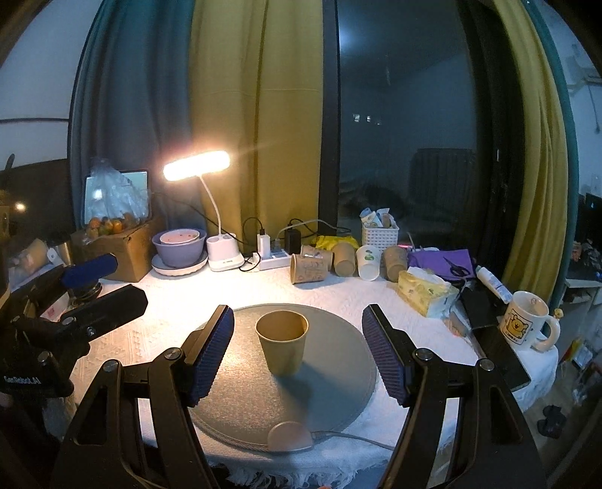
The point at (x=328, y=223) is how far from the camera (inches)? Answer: Estimated at 29.7 in.
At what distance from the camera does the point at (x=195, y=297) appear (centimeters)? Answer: About 48.4 cm.
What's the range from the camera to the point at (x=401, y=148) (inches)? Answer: Roughly 32.5 in from the viewpoint.
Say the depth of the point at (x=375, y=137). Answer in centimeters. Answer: It's about 79.5 cm away.
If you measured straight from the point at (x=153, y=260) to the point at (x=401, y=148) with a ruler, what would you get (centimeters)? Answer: It's about 99.1 cm.
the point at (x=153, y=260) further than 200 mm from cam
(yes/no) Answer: Yes
